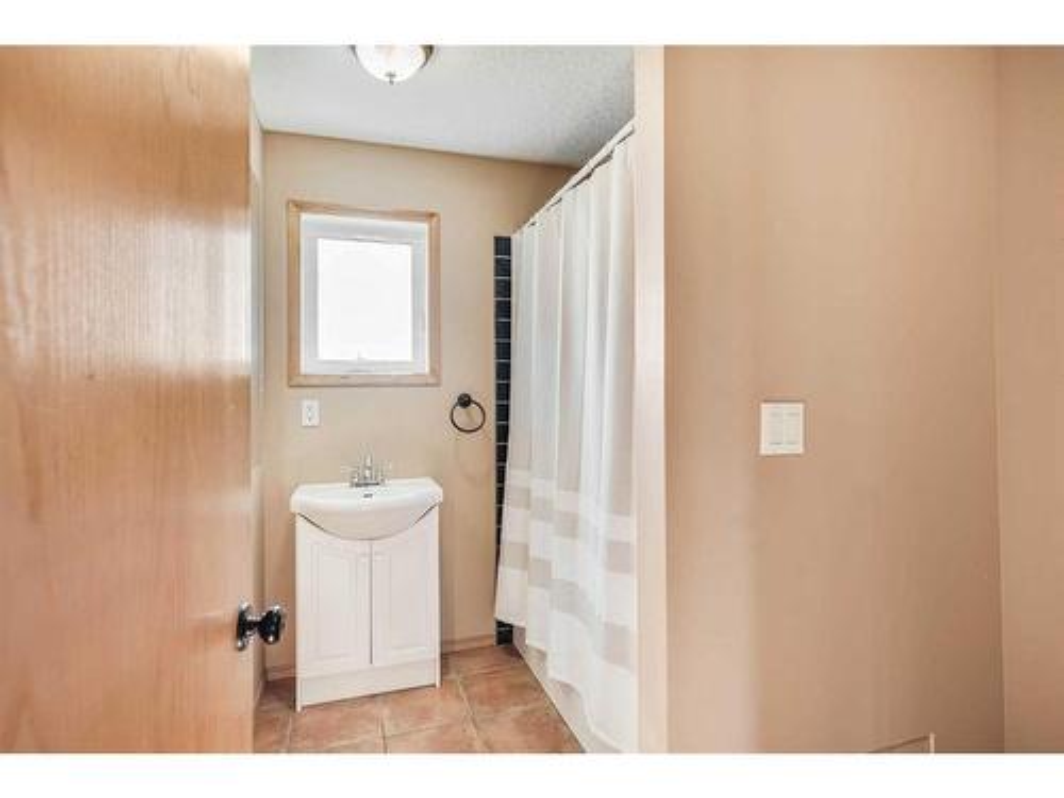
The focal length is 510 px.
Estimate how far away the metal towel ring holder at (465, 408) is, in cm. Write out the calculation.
Opposite edges: (467, 392), (467, 434)
Real size ≈ 20.1 cm
Size in pixels = 434 − 392 = 42 px
Depth = focal length × real size ÷ size in pixels = 510 × 20.1 ÷ 42 = 244.1 cm
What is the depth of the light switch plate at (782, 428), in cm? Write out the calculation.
Opposite edges: (782, 401), (782, 456)
Real size ≈ 11.6 cm
Size in pixels = 456 − 401 = 55 px
Depth = focal length × real size ÷ size in pixels = 510 × 11.6 ÷ 55 = 107.6 cm
